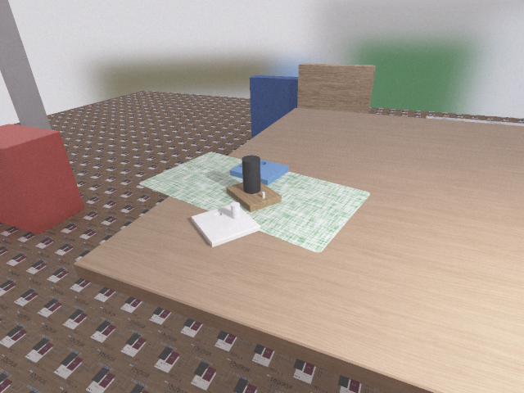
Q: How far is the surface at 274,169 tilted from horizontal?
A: 1°.
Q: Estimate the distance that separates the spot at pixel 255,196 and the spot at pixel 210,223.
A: 12 centimetres.
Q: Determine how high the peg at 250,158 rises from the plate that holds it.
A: 7 centimetres.
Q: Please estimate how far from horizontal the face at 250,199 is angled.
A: 1°.
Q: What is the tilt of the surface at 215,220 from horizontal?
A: 2°.
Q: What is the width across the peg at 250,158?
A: 4 centimetres.
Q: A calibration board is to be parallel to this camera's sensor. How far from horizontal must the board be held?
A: 62°.
